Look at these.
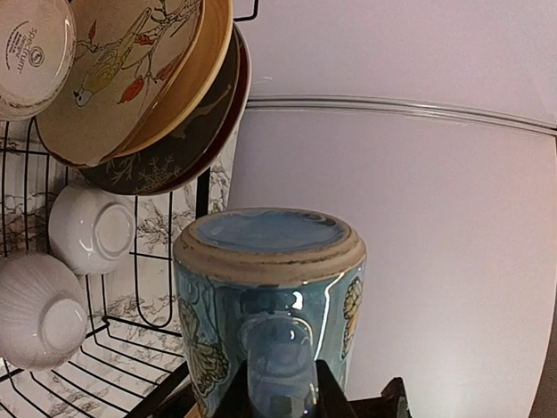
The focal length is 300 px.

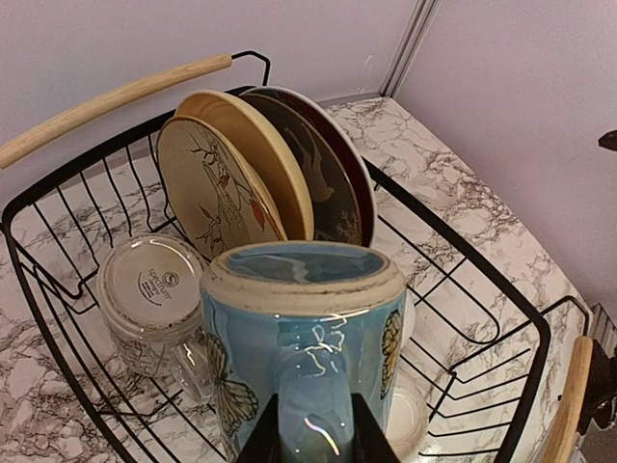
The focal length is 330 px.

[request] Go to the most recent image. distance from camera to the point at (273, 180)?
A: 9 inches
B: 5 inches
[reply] A
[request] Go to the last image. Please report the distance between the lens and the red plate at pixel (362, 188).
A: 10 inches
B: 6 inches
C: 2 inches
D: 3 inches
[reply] A
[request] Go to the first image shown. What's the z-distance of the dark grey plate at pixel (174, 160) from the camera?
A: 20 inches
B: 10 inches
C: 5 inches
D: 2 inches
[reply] B
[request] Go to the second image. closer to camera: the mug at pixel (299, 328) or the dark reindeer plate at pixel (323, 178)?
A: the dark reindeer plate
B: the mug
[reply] B
